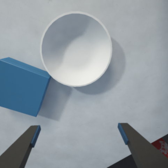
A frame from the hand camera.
Q: What distance is there between the box seen at [20, 86] and the bowl seen at [76, 48]?
(A) 13.8 cm (B) 23.1 cm
A: A
Q: What depth does the camera see the spot at [147, 48] at?
(A) 11.9 cm (B) 22.8 cm (C) 6.2 cm (D) 3.3 cm
A: B
Q: From this vantage point, how far off is the bowl seen at [76, 48]?
(A) 4.9 cm (B) 21.1 cm (C) 10.2 cm
A: B
